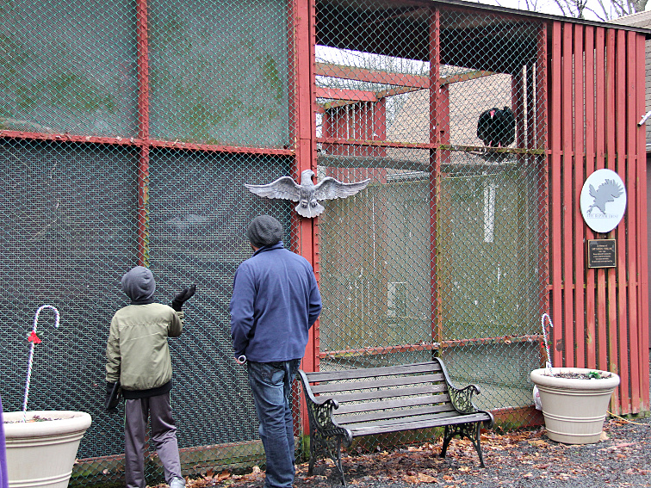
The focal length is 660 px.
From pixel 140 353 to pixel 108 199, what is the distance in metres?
1.30

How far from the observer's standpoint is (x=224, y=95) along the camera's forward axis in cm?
567

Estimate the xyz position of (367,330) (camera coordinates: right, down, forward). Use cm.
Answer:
(40, 83, 630)

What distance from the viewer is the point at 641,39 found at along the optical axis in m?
7.55

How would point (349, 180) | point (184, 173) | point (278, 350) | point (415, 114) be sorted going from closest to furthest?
point (278, 350) < point (184, 173) < point (349, 180) < point (415, 114)

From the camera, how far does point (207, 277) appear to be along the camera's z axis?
549 centimetres

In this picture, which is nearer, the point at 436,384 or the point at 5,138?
the point at 5,138

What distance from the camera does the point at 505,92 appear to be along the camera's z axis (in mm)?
7988

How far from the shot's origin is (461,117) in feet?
31.1

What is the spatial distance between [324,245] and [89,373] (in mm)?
2302

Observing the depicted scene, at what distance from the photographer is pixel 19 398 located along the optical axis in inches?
189

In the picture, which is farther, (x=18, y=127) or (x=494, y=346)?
(x=494, y=346)

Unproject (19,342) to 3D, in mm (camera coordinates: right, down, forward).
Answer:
(-2214, 716, 4840)

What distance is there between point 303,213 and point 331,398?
1594mm

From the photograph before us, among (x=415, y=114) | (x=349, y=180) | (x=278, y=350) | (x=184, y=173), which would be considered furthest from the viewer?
(x=415, y=114)

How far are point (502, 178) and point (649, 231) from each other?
5699 mm

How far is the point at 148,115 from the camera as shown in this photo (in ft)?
17.4

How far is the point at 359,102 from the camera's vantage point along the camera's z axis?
7650 millimetres

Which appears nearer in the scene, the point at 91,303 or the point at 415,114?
the point at 91,303

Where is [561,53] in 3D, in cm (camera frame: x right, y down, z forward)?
(256, -207, 716)

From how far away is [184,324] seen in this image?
212 inches

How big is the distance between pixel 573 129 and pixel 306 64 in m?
3.17

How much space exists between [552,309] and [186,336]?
3.88 meters
